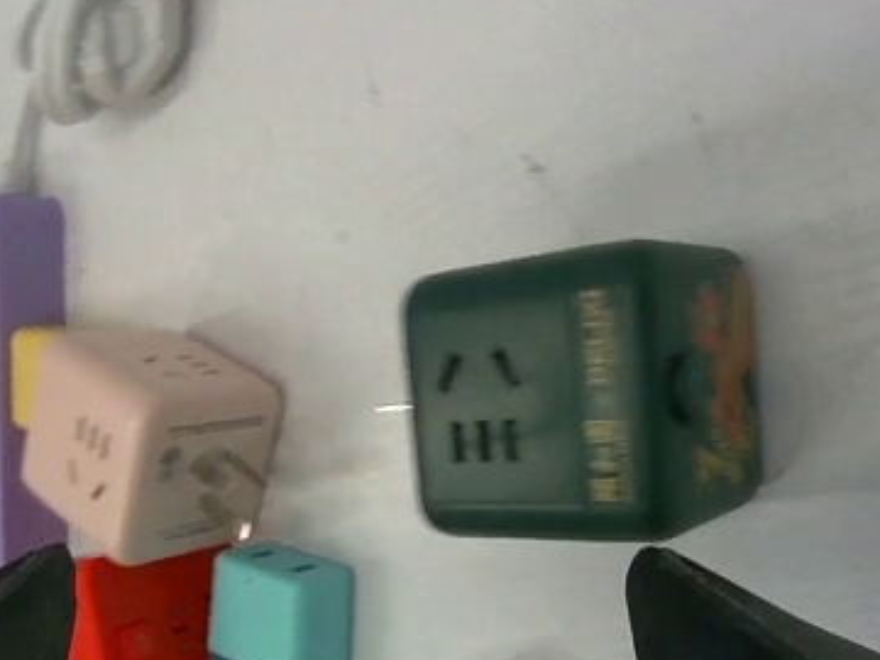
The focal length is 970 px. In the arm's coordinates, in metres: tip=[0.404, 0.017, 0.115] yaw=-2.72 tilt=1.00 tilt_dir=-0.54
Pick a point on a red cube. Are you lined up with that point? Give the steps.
Red cube: pixel (123, 649)
Going straight down, the gripper lands at: (532, 523)
Error right in the picture ≈ -0.144 m
Error up in the picture ≈ -0.058 m
Picture right, in the arm's axes = (cos(yaw), sin(yaw)) = (cos(-2.72), sin(-2.72)) = (-0.912, -0.409)
Picture up, in the arm's axes = (-sin(yaw), cos(yaw)) = (0.409, -0.912)
Move = error right × picture right + error up × picture up = -0.144 × (-0.912, -0.409) + (-0.058) × (0.409, -0.912) = (0.108, 0.112) m
New position = tip + move = (0.404, 0.017) + (0.108, 0.112) = (0.512, 0.129) m
Length of the move = √(0.108² + 0.112²) = 0.156 m
Lined up (within 0.02 m)? 0.156 ≥ 0.02, so no
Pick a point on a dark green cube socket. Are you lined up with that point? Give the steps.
Dark green cube socket: pixel (585, 392)
Going straight down, the gripper lands at: (532, 523)
Error right in the picture ≈ 0.011 m
Error up in the picture ≈ 0.026 m
Picture right, in the arm's axes = (cos(yaw), sin(yaw)) = (cos(-2.72), sin(-2.72)) = (-0.912, -0.409)
Picture up, in the arm's axes = (-sin(yaw), cos(yaw)) = (0.409, -0.912)
Move = error right × picture right + error up × picture up = 0.011 × (-0.912, -0.409) + 0.026 × (0.409, -0.912) = (0.001, -0.028) m
New position = tip + move = (0.404, 0.017) + (0.001, -0.028) = (0.405, -0.011) m
Length of the move = √(0.001² + (-0.028)²) = 0.028 m
Lined up (within 0.02 m)? 0.028 ≥ 0.02, so no
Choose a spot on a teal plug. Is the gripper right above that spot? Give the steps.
Teal plug: pixel (282, 631)
Going straight down, the gripper lands at: (532, 523)
Error right in the picture ≈ -0.102 m
Error up in the picture ≈ -0.050 m
Picture right, in the arm's axes = (cos(yaw), sin(yaw)) = (cos(-2.72), sin(-2.72)) = (-0.912, -0.409)
Picture up, in the arm's axes = (-sin(yaw), cos(yaw)) = (0.409, -0.912)
Move = error right × picture right + error up × picture up = -0.102 × (-0.912, -0.409) + (-0.050) × (0.409, -0.912) = (0.073, 0.087) m
New position = tip + move = (0.404, 0.017) + (0.073, 0.087) = (0.477, 0.104) m
Length of the move = √(0.073² + 0.087²) = 0.114 m
Lined up (within 0.02 m)? 0.114 ≥ 0.02, so no
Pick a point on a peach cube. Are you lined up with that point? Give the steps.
Peach cube: pixel (150, 443)
Going straight down, the gripper lands at: (532, 523)
Error right in the picture ≈ -0.124 m
Error up in the picture ≈ 0.006 m
Picture right, in the arm's axes = (cos(yaw), sin(yaw)) = (cos(-2.72), sin(-2.72)) = (-0.912, -0.409)
Picture up, in the arm's axes = (-sin(yaw), cos(yaw)) = (0.409, -0.912)
Move = error right × picture right + error up × picture up = -0.124 × (-0.912, -0.409) + 0.006 × (0.409, -0.912) = (0.116, 0.045) m
New position = tip + move = (0.404, 0.017) + (0.116, 0.045) = (0.520, 0.062) m
Length of the move = √(0.116² + 0.045²) = 0.124 m
Lined up (within 0.02 m)? 0.124 ≥ 0.02, so no
